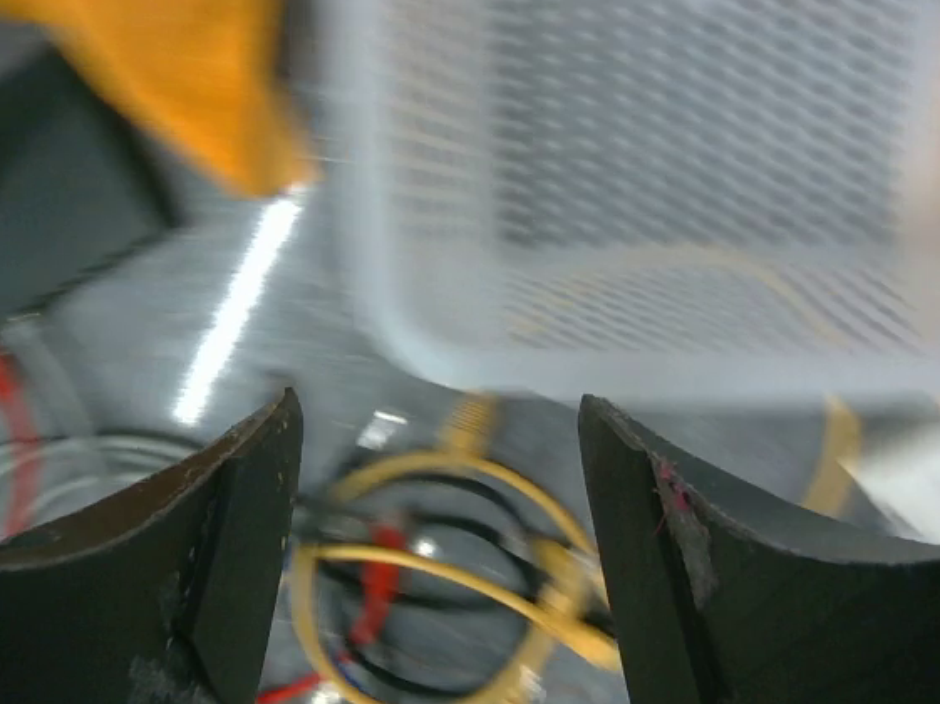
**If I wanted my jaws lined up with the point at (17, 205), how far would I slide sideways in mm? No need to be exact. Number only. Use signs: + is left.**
+212

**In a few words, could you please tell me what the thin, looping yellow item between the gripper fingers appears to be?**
A yellow cable

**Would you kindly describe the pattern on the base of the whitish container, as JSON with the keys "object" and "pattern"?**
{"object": "whitish container", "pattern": "regular grid of small repeated marks or holes"}

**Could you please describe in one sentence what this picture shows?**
A blurry close-up from a gripper's camera shows two dark gripper fingers over a grey surface with tangled yellow, black and red cables, a whitish perforated plastic container, a dark object and something orange.

